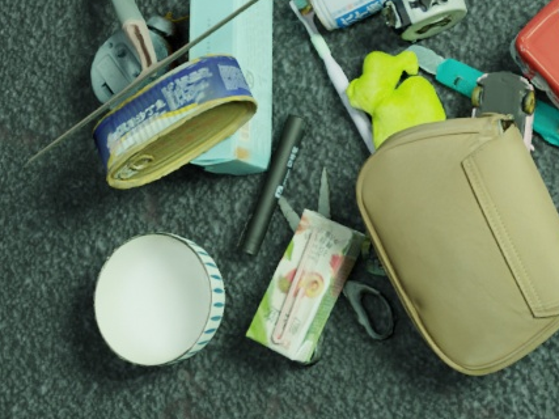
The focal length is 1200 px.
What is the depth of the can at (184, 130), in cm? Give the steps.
Opposite edges: (102, 164), (245, 75)
Physical size across the view ≈ 14.2 cm
Apparent size = √((245 - 102)² + (164 - 75)²) = 168 px
Depth = focal length × physical size / apparent size = 1200 × 14.2 / 168 = 101.4 cm
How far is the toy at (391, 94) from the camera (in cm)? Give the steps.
Opposite edges: (370, 52), (410, 128)
Physical size across the view ≈ 7.5 cm
Apparent size = √((410 - 370)² + (128 - 52)²) = 86 px
Depth = focal length × physical size / apparent size = 1200 × 7.5 / 86 = 104.7 cm
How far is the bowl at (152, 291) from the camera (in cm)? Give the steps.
Opposite edges: (158, 233), (158, 366)
Physical size across the view ≈ 11.9 cm
Apparent size = 366 - 233 = 133 px
Depth = focal length × physical size / apparent size = 1200 × 11.9 / 133 = 107.4 cm
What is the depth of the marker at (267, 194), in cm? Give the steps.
Opposite edges: (298, 116), (246, 257)
Physical size across the view ≈ 13.6 cm
Apparent size = √((298 - 246)² + (257 - 116)²) = 150 px
Depth = focal length × physical size / apparent size = 1200 × 13.6 / 150 = 108.8 cm
